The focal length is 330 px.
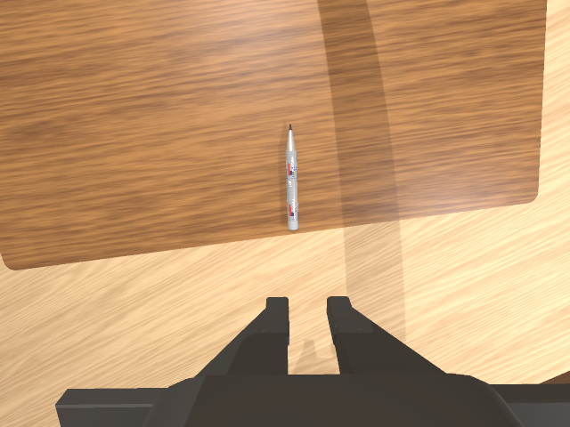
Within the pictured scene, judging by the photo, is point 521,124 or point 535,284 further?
point 535,284

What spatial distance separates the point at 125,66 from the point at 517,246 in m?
0.538

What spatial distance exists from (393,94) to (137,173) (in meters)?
0.323

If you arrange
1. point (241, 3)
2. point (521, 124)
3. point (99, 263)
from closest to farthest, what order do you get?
point (241, 3)
point (521, 124)
point (99, 263)

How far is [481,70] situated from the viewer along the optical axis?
0.385 metres

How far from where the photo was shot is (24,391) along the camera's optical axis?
1.574ft

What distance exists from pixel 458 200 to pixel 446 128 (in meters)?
0.092

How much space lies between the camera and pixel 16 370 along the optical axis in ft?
1.546

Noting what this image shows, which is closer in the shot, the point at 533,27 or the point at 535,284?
the point at 533,27

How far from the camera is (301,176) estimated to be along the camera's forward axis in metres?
0.411

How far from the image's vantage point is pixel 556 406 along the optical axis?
83 millimetres

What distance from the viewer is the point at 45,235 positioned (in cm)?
42.5

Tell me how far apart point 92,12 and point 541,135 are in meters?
0.544

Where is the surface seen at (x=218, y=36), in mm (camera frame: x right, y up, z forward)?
(-75, 201, 373)

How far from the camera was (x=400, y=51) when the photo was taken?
37.9 cm

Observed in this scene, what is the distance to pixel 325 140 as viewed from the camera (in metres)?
0.401

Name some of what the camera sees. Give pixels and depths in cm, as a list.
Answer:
- marker (291, 182): 39.9 cm

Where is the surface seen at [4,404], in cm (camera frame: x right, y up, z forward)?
(-41.0, -28.0, 48.4)
